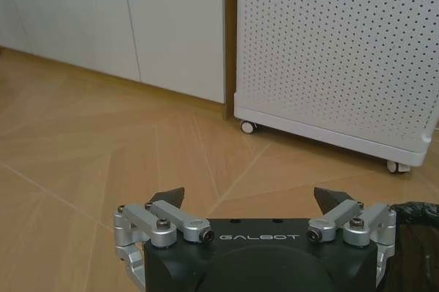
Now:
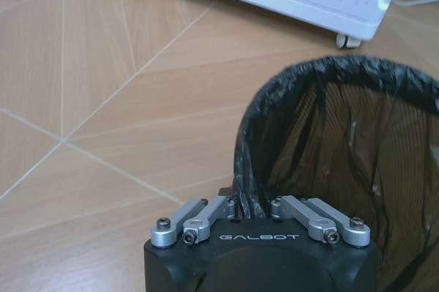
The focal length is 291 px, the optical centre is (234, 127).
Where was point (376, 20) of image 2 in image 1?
[423, 149]
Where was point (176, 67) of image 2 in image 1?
[251, 194]
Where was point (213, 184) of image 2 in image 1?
out of view
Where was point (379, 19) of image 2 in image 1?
[425, 149]
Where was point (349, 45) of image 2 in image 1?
[400, 170]
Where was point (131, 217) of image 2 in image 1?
out of view
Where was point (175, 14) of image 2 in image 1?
[244, 147]
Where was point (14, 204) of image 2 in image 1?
out of view
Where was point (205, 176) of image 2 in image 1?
out of view
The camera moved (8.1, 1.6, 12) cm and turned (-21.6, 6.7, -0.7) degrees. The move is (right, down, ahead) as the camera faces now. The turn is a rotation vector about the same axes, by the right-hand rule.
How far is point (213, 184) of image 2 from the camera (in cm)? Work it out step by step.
Same point in image 1: out of view, so can't triangulate
Depth ≈ 46.9 cm
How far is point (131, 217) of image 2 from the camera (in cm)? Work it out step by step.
Same point in image 1: out of view, so can't triangulate
Depth ≈ 42.4 cm
